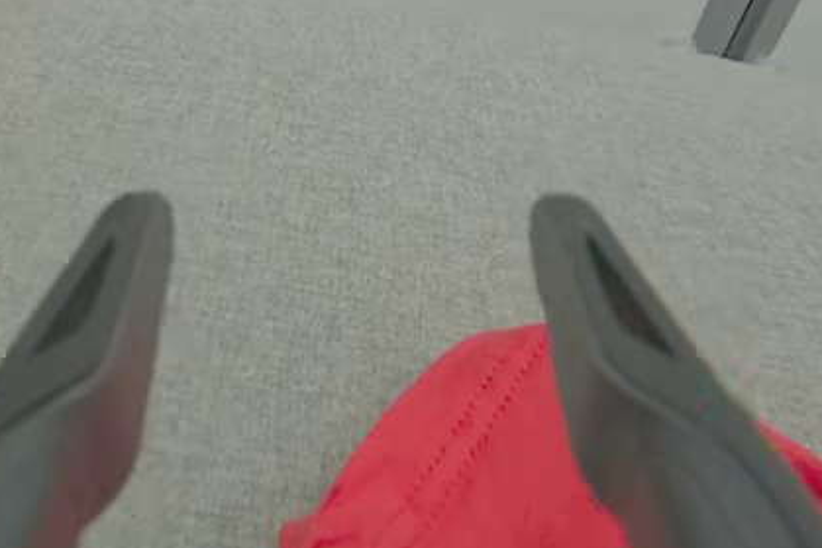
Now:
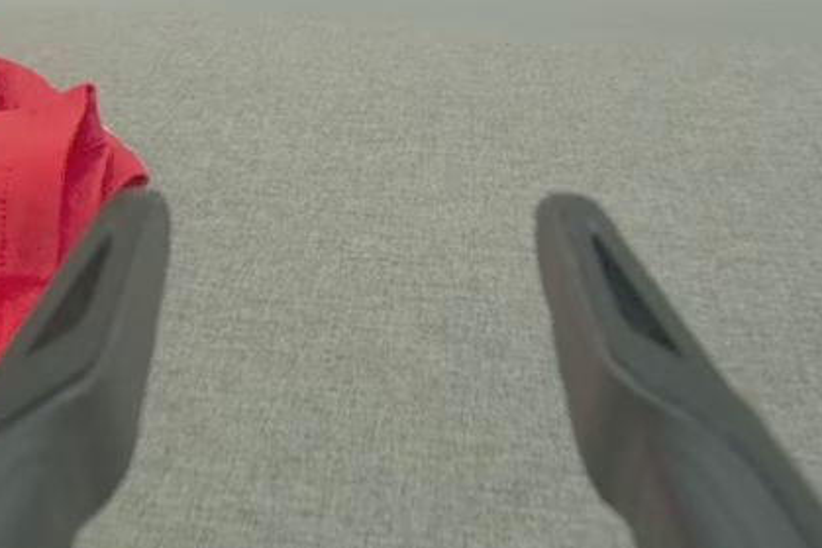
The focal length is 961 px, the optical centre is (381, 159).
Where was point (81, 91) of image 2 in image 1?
out of view
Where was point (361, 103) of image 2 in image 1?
[135, 37]
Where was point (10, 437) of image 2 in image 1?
on the gripper
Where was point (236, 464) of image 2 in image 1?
out of view
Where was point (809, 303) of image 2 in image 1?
hidden
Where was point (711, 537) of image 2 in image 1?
on the gripper
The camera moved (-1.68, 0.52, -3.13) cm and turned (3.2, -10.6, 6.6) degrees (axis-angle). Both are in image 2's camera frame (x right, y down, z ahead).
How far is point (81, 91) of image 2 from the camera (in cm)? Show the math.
In image 1: out of view, so can't triangulate
Depth by eye ≈ 26.6 cm
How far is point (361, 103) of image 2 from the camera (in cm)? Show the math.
In image 1: (135, 37)
Lens distortion: small
With the camera's turn undone = (135, 37) rotated by (-3.2, 10.6, -6.6) degrees = (309, 112)
Shift in x = 309 − 361 = -52 px
Pixels from centre = 309 − 381 = -72 px
Depth = (focal length × move right − pixels from centre × move ahead) ÷ shift = (961 × (-1.68) − (-72) × (-3.13)) ÷ (-52) = (-1614.48 − 225.36) ÷ (-52) = -1839.84 ÷ (-52) = 35.4 cm
